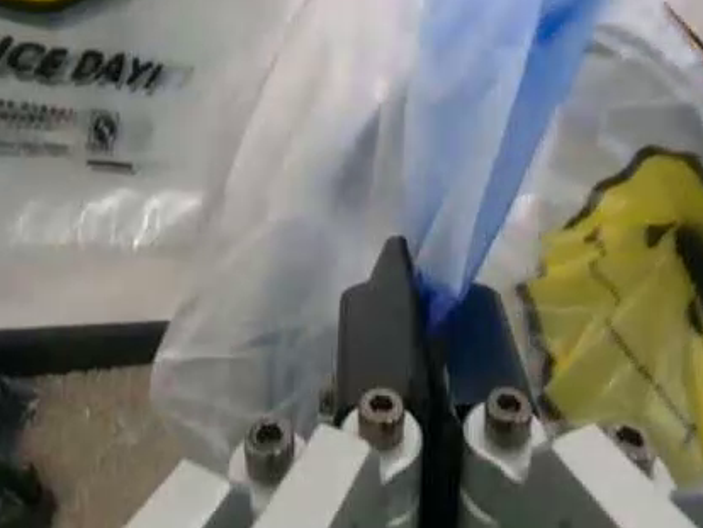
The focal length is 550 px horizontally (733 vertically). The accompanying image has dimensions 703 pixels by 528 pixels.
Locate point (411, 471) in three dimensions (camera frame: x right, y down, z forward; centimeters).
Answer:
(1.0, 2.6, 9.1)

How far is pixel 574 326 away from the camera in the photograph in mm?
239

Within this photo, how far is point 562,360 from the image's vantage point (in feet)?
0.787

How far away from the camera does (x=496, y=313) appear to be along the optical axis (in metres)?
0.122

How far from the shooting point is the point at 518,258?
0.241 metres

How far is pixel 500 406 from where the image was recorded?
0.318ft

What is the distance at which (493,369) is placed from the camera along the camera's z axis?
10.8 centimetres

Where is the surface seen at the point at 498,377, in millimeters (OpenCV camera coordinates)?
(29, 17, 106)

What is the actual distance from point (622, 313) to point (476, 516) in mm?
169

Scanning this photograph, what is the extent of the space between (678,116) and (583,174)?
0.039m

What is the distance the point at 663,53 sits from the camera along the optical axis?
0.669 ft

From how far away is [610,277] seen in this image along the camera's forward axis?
236 millimetres

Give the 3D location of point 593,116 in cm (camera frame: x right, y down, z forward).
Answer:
(10.0, -4.5, 22.5)

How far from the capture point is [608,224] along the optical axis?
0.773 ft
